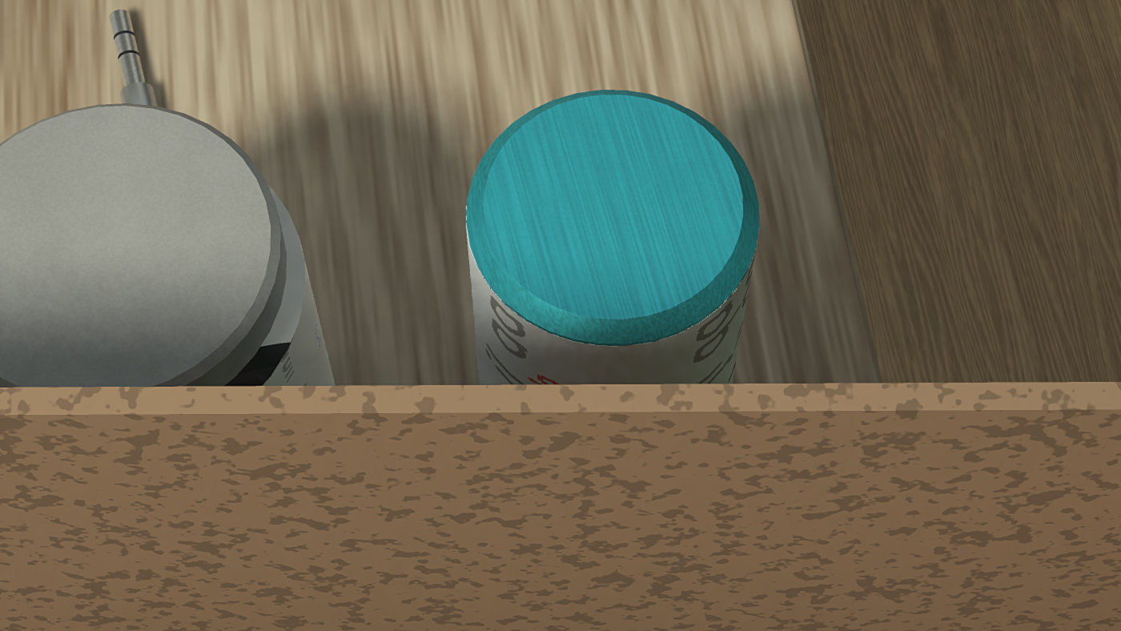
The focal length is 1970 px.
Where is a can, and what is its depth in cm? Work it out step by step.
Position in the image: (610, 245)
Opposite edges: (467, 237), (757, 236)
Apparent size = sqrt((757 - 467)**2 + (237 - 236)**2) = 290 px
Physical size ~ 6.5 cm
Distance = focal length * physical size / apparent size = 1970 * 6.5 / 290 = 44.2 cm
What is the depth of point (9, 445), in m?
0.320
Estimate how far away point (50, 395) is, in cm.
31.1
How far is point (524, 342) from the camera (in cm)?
44.3
